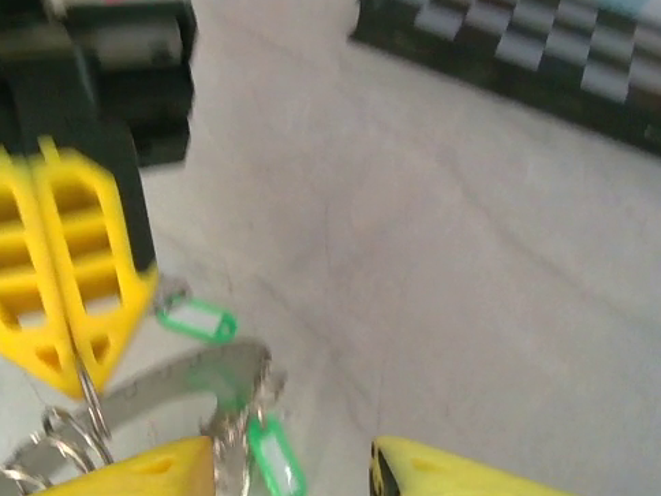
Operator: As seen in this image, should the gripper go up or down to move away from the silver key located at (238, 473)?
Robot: up
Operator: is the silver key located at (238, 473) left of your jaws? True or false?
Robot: true
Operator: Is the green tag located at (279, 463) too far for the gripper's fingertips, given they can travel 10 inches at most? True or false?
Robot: false
